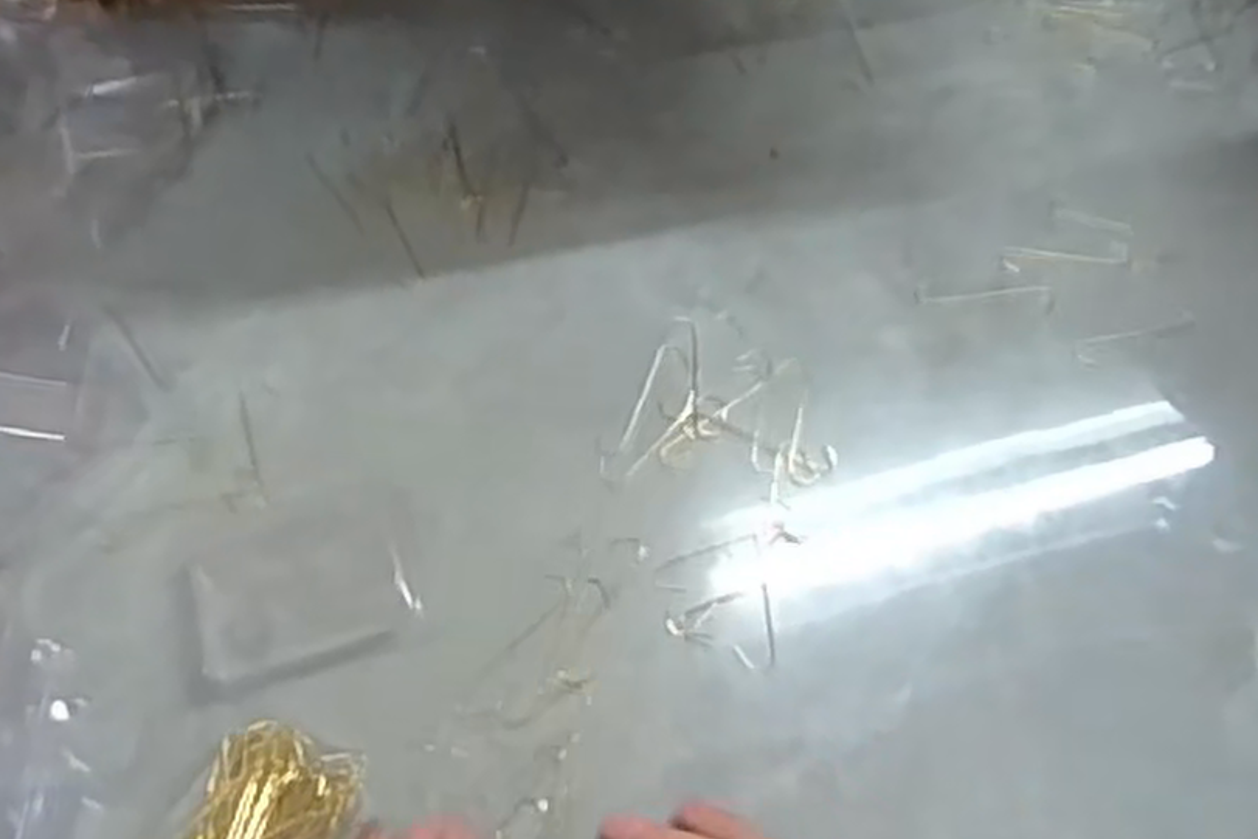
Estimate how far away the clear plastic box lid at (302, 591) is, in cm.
44.1
